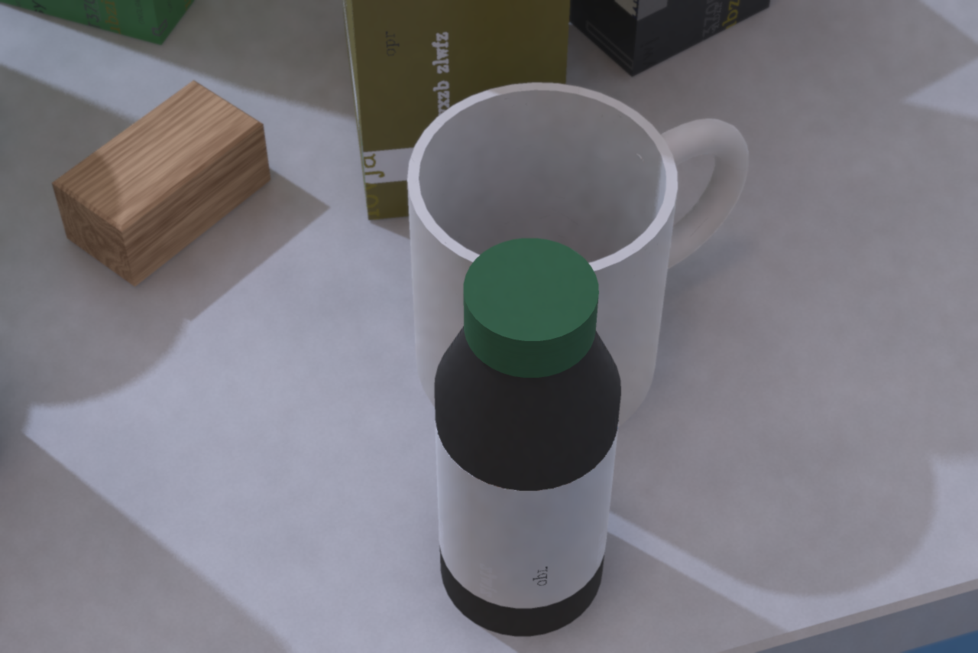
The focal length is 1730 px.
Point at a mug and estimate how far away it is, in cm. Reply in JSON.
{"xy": [568, 196], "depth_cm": 51.2}
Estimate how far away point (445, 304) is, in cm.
46.2
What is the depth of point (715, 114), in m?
0.584
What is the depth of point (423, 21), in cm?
49.1
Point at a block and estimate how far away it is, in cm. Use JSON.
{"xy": [163, 182], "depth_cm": 52.5}
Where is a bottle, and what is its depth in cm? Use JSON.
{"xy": [526, 441], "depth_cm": 39.3}
